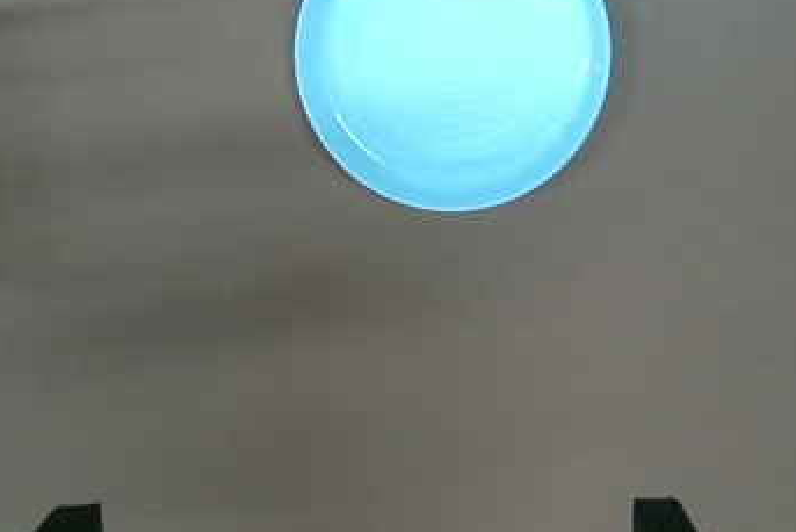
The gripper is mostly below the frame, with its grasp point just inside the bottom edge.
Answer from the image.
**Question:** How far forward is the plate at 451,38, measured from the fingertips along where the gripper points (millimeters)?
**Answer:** About 388 mm

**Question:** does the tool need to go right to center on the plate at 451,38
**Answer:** Yes

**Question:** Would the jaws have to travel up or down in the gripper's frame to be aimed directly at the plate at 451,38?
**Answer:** Up

